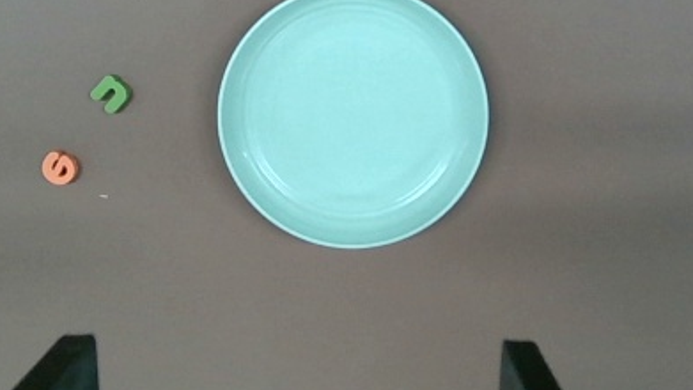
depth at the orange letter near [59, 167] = 0.534 m
